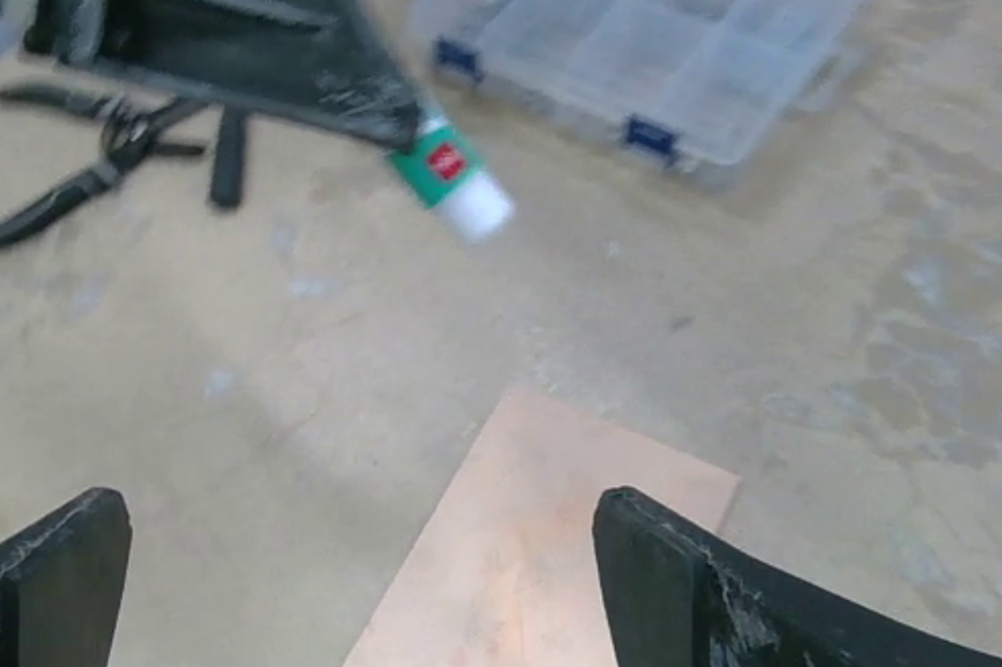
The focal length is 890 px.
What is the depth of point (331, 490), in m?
0.42
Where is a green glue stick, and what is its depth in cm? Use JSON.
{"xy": [441, 170], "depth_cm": 23.0}
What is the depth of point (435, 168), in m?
0.23
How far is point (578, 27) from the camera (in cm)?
45.7
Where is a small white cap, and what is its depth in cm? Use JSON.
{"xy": [478, 207], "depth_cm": 23.7}
